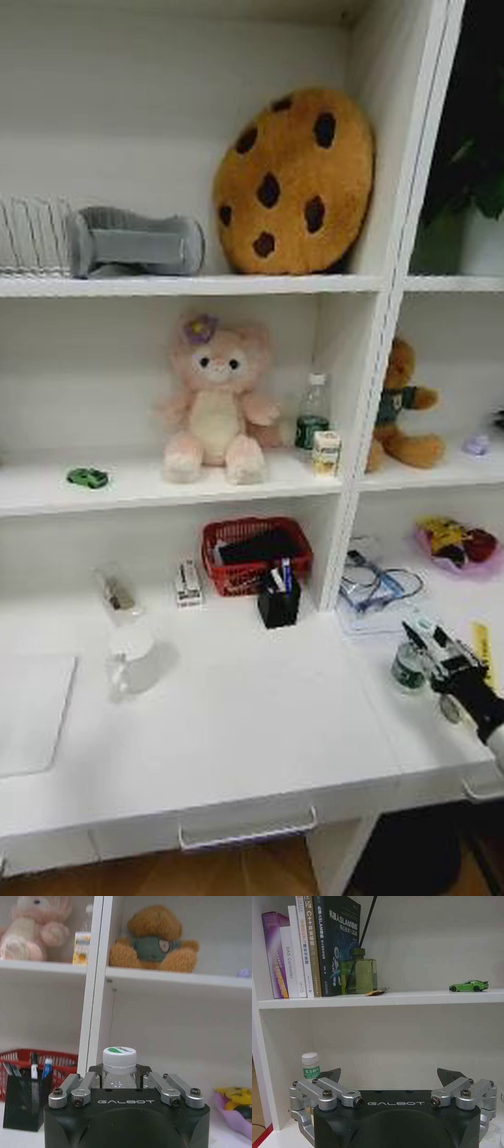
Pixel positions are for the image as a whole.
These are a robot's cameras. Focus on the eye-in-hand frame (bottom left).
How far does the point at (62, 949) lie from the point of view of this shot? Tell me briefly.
About 0.639 metres from the camera.
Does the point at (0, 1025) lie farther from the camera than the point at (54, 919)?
Yes
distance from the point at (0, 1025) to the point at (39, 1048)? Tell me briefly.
Around 0.160 metres, point to point.
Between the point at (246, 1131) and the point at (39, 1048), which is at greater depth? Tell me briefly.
Probably the point at (39, 1048).
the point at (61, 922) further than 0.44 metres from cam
Yes
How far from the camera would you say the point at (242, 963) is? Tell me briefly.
0.645 metres, roughly.
